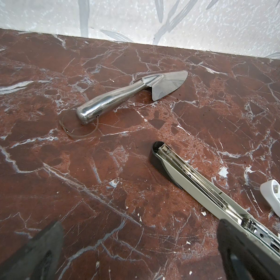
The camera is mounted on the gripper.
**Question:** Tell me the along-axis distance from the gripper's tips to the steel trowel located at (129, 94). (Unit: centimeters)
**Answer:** ~21.1 cm

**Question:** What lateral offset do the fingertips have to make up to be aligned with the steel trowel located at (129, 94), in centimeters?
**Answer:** left: 1.4 cm

